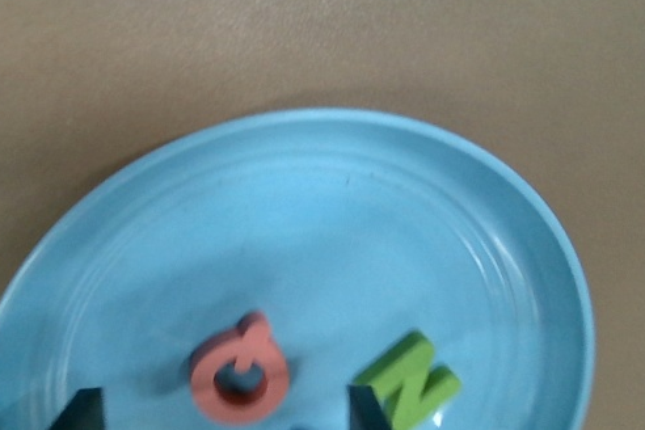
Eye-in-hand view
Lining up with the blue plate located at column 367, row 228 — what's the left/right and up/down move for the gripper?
1.8 inches to the right and 2.2 inches up
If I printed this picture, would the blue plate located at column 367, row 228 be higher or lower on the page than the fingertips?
higher
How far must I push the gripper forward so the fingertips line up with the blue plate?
0.4 inches
